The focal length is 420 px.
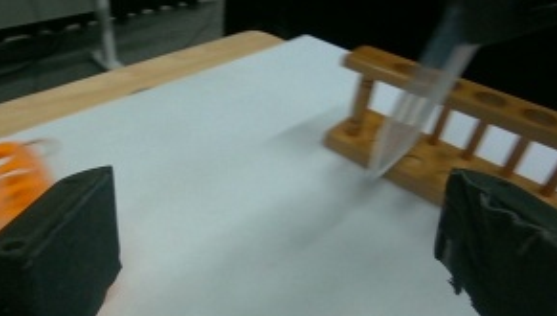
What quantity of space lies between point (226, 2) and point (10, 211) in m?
1.416

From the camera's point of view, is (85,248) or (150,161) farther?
(150,161)

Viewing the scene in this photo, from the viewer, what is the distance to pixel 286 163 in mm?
353

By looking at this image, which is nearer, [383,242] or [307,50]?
[383,242]

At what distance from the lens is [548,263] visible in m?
0.070

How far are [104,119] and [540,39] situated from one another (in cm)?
80.1

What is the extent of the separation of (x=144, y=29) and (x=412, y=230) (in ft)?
7.033

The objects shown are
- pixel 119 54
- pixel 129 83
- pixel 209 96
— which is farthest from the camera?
pixel 119 54

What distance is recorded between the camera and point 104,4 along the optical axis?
5.263 ft

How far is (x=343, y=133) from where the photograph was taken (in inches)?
14.70

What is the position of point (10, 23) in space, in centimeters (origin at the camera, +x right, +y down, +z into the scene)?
(-100.2, -50.4, 148.4)

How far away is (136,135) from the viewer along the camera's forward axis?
0.361m

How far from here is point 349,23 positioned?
121.2cm

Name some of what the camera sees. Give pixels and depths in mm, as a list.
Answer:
- wooden rack (506,129): 277 mm

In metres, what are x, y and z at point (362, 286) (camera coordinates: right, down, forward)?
(0.052, 0.080, 0.260)

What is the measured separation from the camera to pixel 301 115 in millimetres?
417

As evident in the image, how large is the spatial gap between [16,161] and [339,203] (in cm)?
22.4

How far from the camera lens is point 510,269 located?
7.7 cm
